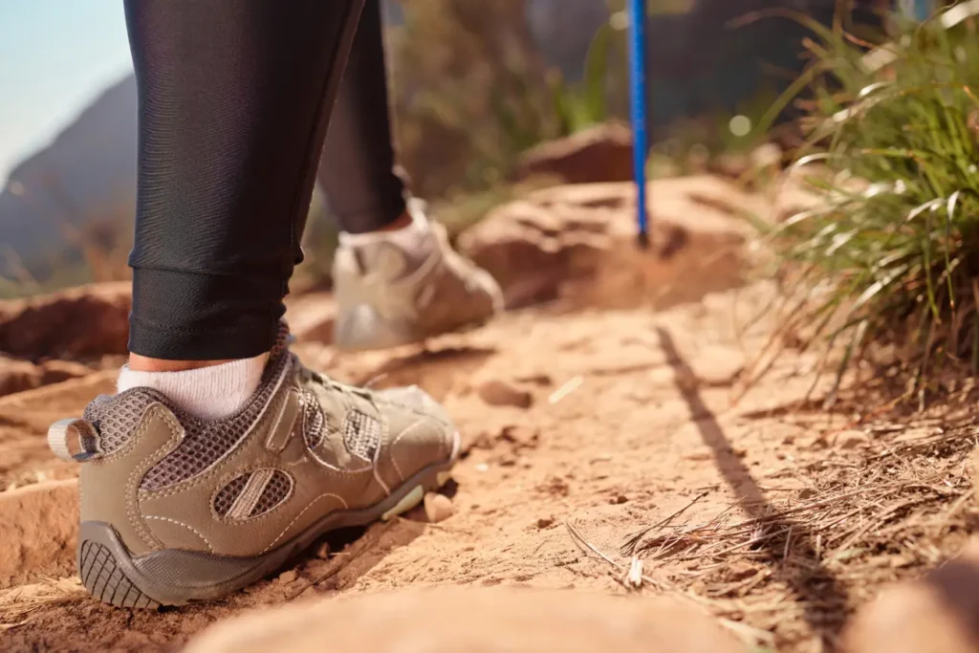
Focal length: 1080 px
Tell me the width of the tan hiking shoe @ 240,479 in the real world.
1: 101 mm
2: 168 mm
1: 101 mm
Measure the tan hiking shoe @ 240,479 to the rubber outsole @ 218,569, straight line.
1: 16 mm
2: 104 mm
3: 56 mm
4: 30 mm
3: 56 mm
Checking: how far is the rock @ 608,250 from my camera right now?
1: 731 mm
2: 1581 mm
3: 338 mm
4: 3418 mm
2: 1581 mm
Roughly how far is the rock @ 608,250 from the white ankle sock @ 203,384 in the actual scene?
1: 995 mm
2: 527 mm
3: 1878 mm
1: 995 mm
